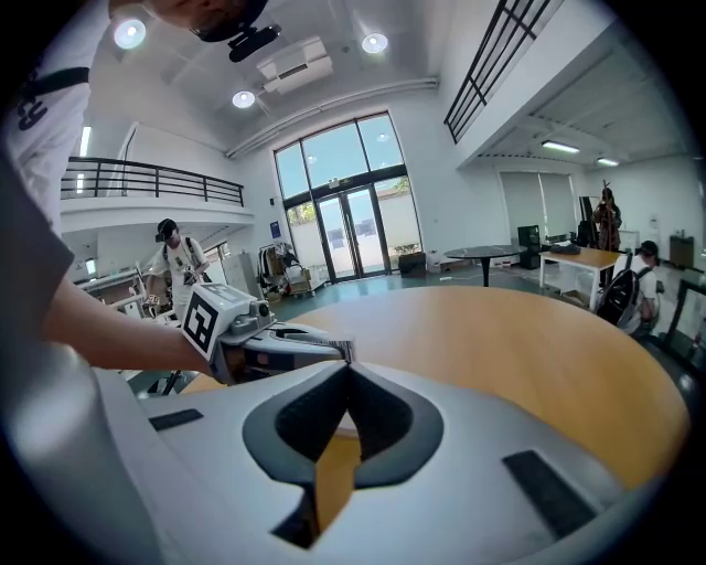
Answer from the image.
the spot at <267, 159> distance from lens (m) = 3.86
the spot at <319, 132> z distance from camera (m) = 3.61
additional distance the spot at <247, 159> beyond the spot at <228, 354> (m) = 3.78
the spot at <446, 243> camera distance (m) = 3.54
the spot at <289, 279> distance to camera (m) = 3.79
